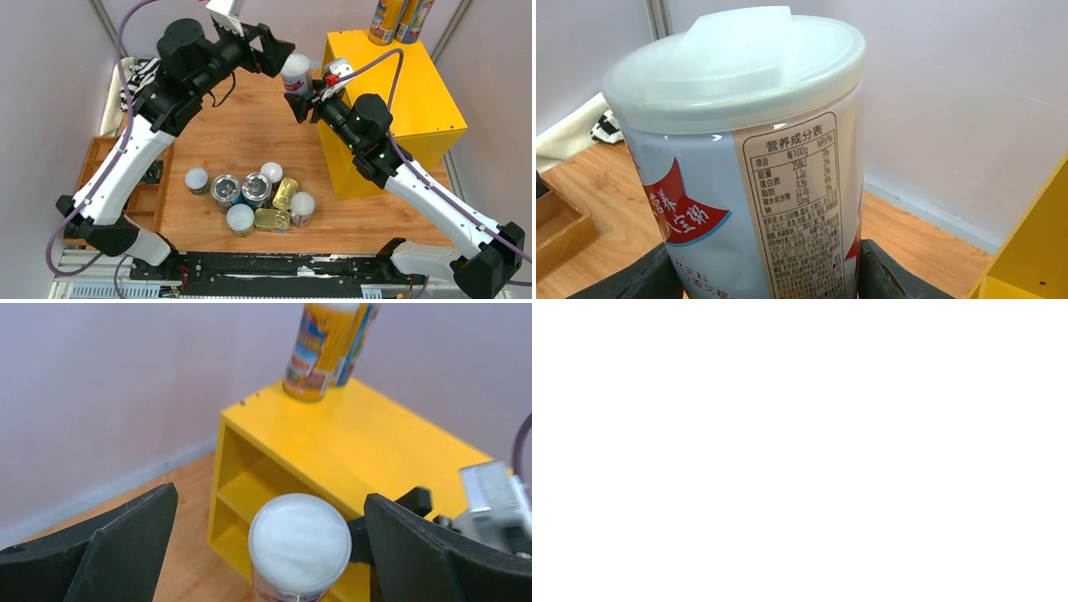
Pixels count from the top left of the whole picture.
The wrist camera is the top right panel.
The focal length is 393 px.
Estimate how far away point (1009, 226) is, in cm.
59.8
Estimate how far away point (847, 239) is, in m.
0.111
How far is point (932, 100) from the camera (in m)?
0.560
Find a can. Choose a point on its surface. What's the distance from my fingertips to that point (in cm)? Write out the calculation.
Where the fingertips would meet: pixel (772, 248), depth ~ 14.9 cm
Can: pixel (762, 189), depth ~ 8.7 cm
Ahead = object depth - fingertip depth = 8.7 - 14.9 = -6.2 cm
Right of the fingertips ~ 0.1 cm
Down from the fingertips ~ -2.1 cm
Straight-line distance = sqrt(ahead**2 + right**2 + down**2) = sqrt((-6.2)**2 + 0.1**2 + (-2.1)**2) = 6.5 cm
